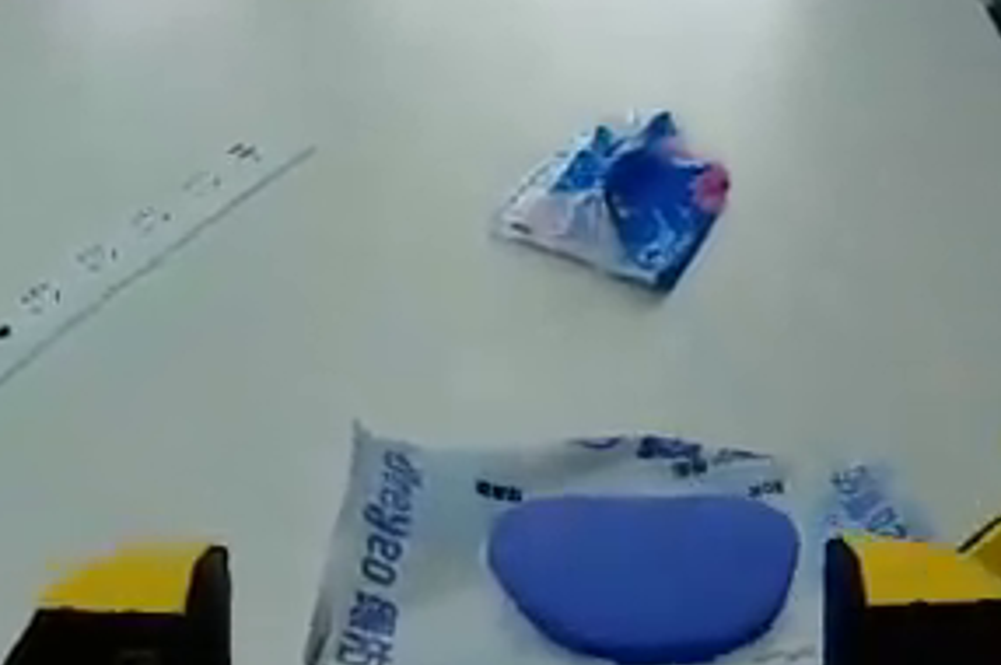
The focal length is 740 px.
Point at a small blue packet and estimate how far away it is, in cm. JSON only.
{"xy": [603, 201], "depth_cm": 39.0}
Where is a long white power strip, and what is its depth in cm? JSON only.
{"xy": [138, 243], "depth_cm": 37.0}
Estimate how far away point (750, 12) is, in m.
0.814
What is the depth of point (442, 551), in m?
0.234
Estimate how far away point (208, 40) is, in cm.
60.1
